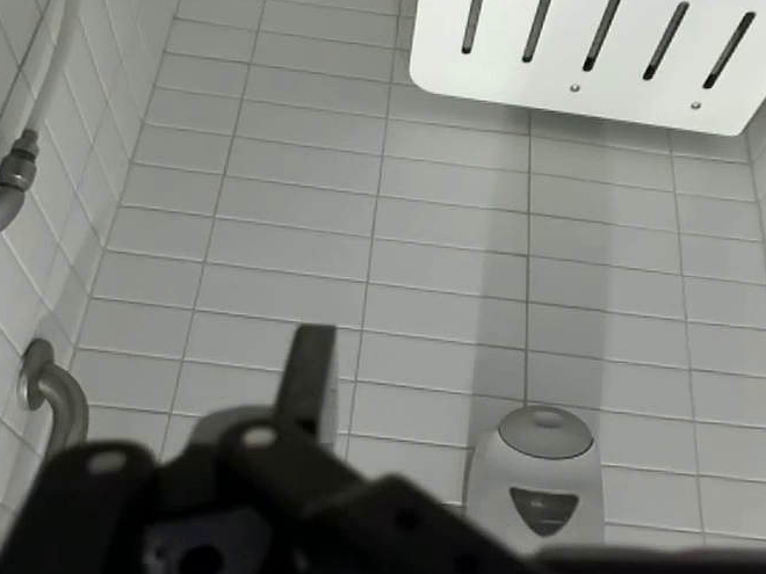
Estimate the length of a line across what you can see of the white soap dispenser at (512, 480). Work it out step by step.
True span ≈ 15.0 cm
Edge pixels: (465, 483), (600, 475)
Span in the image = sqrt((600 - 465)^2 + (483 - 475)^2) = 135 px
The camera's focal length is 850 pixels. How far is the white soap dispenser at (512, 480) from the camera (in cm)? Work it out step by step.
Distance from the camera = focal length * true span / span in the image = 850 * 15.0 / 135 = 94.4 cm
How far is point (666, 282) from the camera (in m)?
1.208
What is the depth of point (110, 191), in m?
1.201
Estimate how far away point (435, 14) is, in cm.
115.5
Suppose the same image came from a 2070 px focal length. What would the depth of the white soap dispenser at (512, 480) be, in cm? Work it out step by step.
Distance from the camera = focal length * true span / span in the image = 2070 * 15.0 / 135 = 230.0 cm
